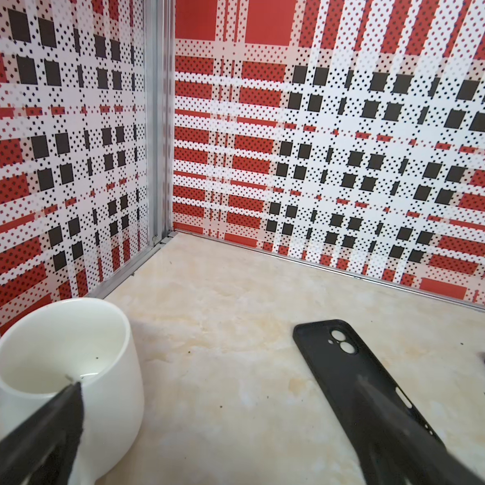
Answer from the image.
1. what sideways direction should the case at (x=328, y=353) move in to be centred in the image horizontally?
left
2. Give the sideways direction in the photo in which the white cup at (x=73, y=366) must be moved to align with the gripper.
right
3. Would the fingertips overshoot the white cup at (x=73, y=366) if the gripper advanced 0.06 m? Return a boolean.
false
